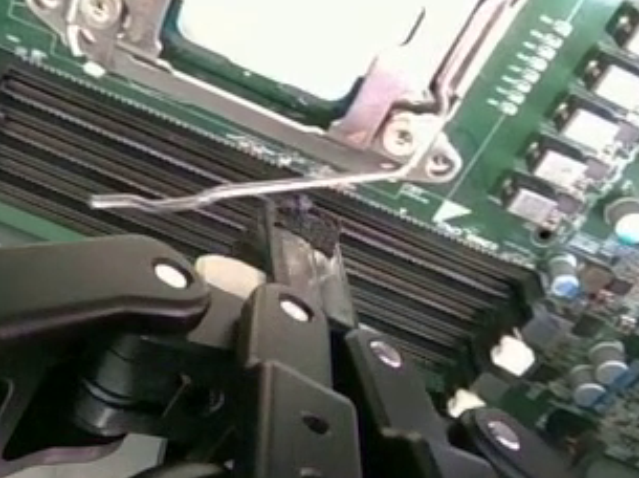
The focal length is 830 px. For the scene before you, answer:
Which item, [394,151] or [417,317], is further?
[417,317]

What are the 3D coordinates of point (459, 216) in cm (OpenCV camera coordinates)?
(3.3, -0.5, 20.3)

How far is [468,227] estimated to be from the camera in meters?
0.204

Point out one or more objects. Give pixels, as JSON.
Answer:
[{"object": "thin silvery wire locking lever", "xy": [241, 191]}]

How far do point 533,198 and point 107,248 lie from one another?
111 mm

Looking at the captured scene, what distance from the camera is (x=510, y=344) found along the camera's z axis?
0.201 meters

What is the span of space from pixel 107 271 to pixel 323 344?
32 millimetres

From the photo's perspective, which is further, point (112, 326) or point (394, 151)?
point (394, 151)

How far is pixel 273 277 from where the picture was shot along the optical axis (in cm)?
13.6

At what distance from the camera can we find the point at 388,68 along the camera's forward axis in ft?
0.573

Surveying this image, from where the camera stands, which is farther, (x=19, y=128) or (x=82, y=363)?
(x=19, y=128)

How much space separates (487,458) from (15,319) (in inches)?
2.59

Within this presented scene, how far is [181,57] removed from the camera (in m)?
0.179

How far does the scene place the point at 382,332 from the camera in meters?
0.220

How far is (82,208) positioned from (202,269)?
8.4 centimetres

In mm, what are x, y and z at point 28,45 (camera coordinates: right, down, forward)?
(-65, -43, 182)

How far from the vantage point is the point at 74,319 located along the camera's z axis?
96 mm

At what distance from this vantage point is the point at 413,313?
216 mm
